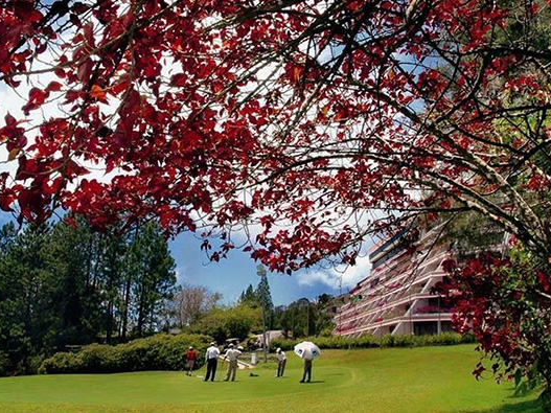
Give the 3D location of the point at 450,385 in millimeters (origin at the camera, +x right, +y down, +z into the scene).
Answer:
(4628, 4743, 14071)

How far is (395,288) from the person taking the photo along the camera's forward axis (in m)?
6.87

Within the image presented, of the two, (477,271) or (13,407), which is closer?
(477,271)

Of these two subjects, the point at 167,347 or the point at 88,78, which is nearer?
the point at 88,78

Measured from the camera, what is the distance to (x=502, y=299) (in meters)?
5.90

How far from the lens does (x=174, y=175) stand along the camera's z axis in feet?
13.6

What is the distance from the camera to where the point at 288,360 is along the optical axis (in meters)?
31.2

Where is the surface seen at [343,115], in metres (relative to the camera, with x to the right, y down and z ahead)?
(0.65, -0.87, 5.05)

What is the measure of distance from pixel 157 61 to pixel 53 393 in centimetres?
1582

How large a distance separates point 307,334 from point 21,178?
5034 centimetres

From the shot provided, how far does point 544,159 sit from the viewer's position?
712 cm

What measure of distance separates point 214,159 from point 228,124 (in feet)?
1.08

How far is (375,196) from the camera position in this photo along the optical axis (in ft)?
19.9

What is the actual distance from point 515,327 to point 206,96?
4.89 meters

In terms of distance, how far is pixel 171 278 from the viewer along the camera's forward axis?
44.2 metres

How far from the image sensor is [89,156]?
3.41 metres

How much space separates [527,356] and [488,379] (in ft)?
26.9

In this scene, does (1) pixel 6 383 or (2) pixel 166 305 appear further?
(2) pixel 166 305

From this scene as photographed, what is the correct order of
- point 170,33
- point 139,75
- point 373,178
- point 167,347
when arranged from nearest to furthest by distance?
point 139,75 → point 170,33 → point 373,178 → point 167,347

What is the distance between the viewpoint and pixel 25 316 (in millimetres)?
41304

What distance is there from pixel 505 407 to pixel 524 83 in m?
5.54

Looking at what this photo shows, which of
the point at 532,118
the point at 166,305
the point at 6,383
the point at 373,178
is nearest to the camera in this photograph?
the point at 373,178

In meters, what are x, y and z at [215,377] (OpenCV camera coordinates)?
(-2.30, 6.60, 20.20)
